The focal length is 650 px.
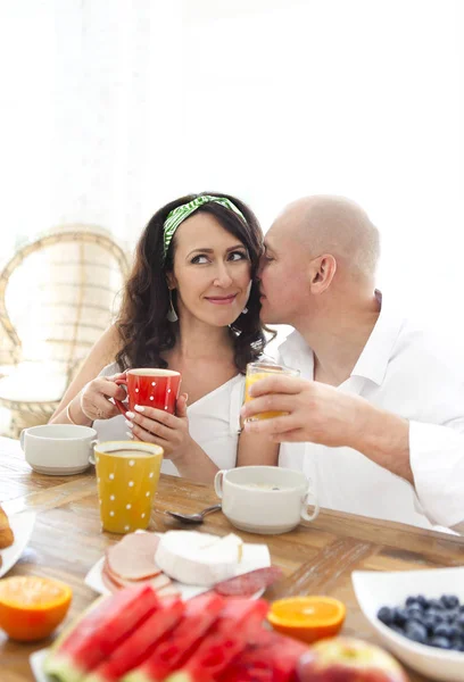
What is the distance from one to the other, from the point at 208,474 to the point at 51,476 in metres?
0.42

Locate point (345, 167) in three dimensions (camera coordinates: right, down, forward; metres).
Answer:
(0.56, -0.85, 3.18)

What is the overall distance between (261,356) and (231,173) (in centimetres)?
186

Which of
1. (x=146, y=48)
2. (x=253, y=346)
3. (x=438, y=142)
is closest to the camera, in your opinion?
(x=253, y=346)

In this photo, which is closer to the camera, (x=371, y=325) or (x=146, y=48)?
(x=371, y=325)

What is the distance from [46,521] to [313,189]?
2.56 m

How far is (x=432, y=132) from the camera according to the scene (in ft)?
9.77

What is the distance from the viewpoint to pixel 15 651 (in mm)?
678

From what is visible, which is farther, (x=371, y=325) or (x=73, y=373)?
(x=73, y=373)

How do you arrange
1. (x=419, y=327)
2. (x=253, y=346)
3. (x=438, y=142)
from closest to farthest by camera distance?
(x=419, y=327) → (x=253, y=346) → (x=438, y=142)

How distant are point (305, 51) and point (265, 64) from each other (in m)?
0.24

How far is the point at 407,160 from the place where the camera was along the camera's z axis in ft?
9.92

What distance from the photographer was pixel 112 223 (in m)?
3.66

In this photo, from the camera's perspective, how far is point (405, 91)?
302 cm

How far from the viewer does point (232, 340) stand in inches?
79.0

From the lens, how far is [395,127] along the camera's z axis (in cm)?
305

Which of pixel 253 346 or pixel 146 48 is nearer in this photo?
pixel 253 346

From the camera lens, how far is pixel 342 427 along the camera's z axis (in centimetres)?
112

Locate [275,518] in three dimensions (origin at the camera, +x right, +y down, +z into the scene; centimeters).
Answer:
(7, 28, 103)

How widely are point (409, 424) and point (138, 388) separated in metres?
0.53

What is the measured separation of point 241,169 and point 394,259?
3.34ft

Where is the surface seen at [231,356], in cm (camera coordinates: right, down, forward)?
(0, 5, 199)

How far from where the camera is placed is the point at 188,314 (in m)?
2.00
